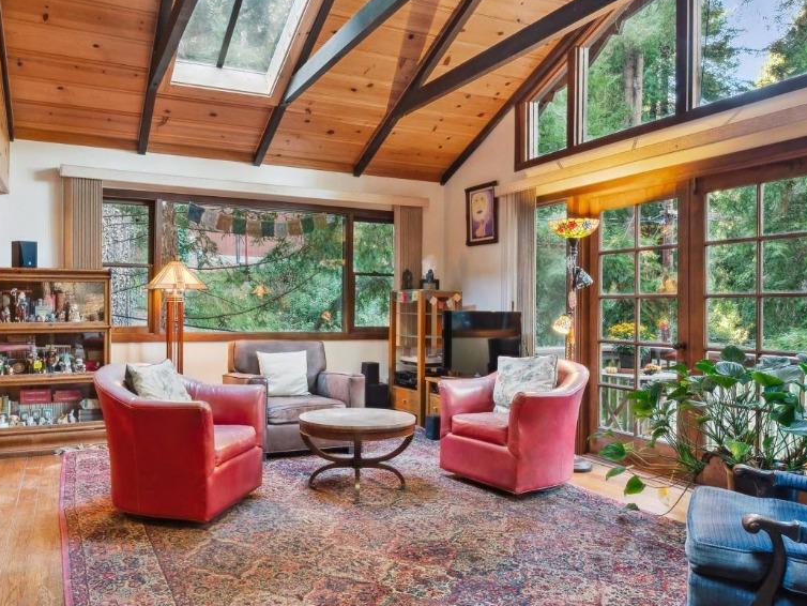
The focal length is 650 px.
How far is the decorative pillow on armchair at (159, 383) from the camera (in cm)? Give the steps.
Edges: (127, 381), (184, 381)
True size ≈ 33.0 cm
Size in pixels = 184 - 127 = 57 px
Depth = focal length · true size / size in pixels = 650 · 33.0 / 57 = 376.3 cm
